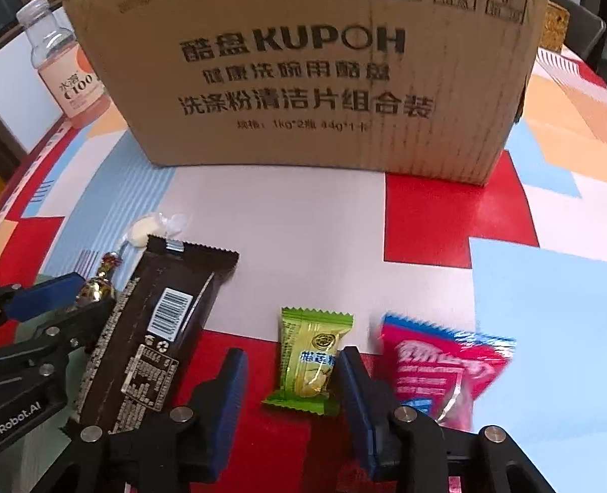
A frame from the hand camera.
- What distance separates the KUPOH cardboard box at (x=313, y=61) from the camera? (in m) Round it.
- It's 0.12 m away.
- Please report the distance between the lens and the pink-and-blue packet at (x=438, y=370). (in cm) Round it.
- Close to 10 cm.
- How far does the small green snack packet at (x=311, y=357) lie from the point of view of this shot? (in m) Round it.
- Maybe 0.12 m.
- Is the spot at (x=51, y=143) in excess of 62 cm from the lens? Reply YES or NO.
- NO
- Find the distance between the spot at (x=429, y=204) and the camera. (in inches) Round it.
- Estimated at 7 in.
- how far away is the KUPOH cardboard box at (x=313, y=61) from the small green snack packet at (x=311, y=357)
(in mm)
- Roughly 131 mm in a straight line.
